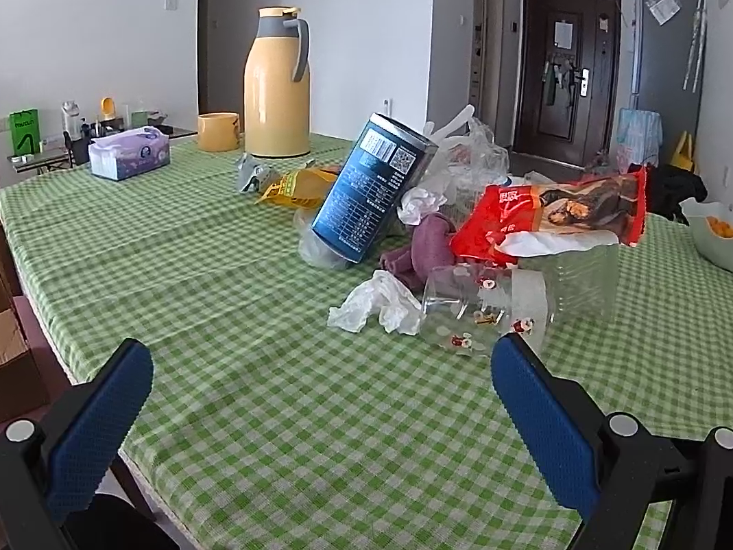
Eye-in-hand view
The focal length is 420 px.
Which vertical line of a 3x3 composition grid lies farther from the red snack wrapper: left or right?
left
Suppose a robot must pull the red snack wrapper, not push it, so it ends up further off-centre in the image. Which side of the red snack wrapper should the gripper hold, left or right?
right
